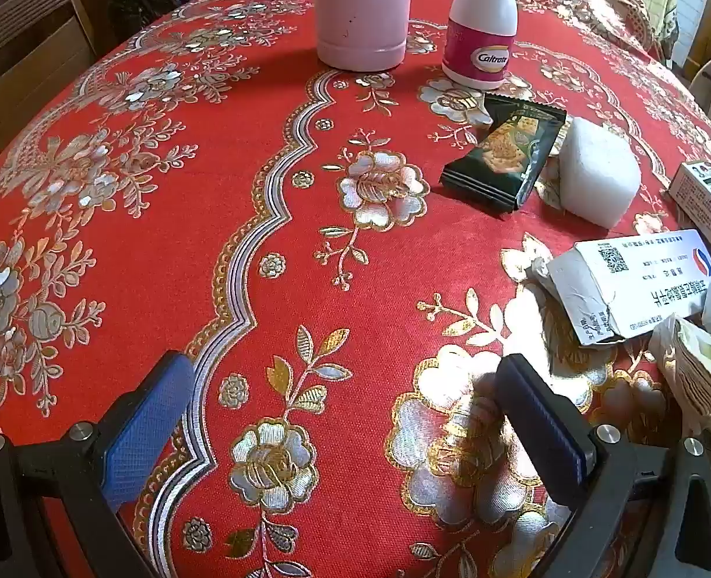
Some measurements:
farther from camera (the spot at pixel <625, 122> vs the spot at pixel <81, 28>): The spot at pixel <81, 28>
depth reading for the spot at pixel <576, 385>: 11.3 cm
the spot at pixel <498, 72> depth from viewpoint: 20.4 cm
the spot at pixel <594, 420> depth: 10.6 cm
the spot at pixel <81, 28> distance from the spot at pixel <198, 269>: 80.9 cm
the spot at pixel <198, 269> observed depth: 13.6 cm
depth to the spot at pixel <279, 249>: 14.1 cm
